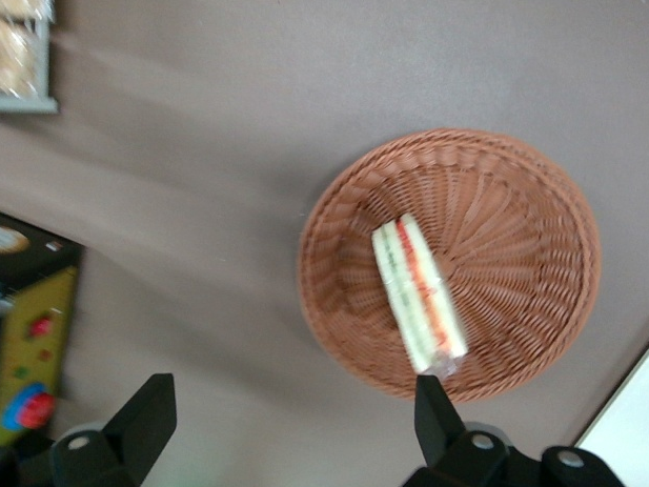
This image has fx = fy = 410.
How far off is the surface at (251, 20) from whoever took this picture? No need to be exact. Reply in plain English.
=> Around 41 centimetres.
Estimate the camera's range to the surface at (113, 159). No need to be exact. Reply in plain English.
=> 47 centimetres or so.
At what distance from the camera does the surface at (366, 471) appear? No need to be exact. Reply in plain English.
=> Roughly 56 centimetres from the viewpoint.
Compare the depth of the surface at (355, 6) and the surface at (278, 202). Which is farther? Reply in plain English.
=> It would be the surface at (278, 202).
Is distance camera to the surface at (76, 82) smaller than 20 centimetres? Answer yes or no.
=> No
